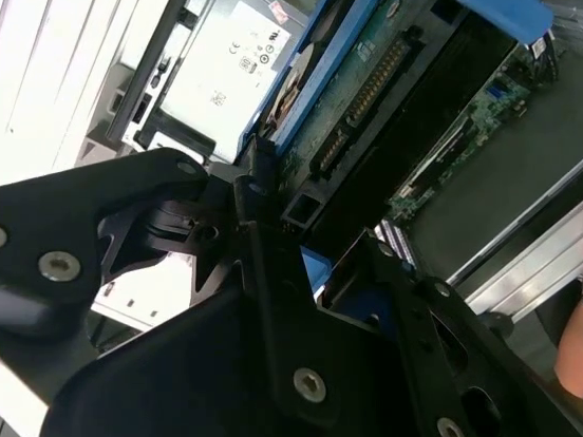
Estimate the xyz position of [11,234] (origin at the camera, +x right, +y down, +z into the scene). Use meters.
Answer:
(-0.048, 0.003, 0.069)

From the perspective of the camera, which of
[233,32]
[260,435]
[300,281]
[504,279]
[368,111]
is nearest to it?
[260,435]

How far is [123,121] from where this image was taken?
1.023 feet

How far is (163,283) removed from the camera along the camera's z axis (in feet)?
2.077

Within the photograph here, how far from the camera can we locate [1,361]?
0.062 m

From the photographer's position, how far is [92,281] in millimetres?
70

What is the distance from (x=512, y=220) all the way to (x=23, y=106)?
54.2cm

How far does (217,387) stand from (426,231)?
1.543 feet

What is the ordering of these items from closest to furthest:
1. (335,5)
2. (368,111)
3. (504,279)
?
(368,111), (335,5), (504,279)

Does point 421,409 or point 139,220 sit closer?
point 421,409

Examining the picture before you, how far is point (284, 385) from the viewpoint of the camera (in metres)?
0.065

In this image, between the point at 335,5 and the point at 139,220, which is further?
the point at 335,5

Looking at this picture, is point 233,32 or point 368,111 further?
point 233,32

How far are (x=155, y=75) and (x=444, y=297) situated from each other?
25.9 centimetres

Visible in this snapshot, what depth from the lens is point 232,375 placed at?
0.231 ft

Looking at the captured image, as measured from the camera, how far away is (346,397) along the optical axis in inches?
2.97

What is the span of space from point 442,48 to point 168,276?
58.3 centimetres

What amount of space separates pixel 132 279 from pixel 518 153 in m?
0.535

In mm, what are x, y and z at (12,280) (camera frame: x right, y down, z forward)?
(-43, 10, 63)

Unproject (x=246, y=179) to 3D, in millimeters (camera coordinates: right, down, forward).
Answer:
(-14, -12, 126)

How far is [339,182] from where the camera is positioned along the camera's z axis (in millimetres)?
120

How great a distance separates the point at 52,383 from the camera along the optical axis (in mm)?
63

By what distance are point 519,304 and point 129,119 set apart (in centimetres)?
63.6
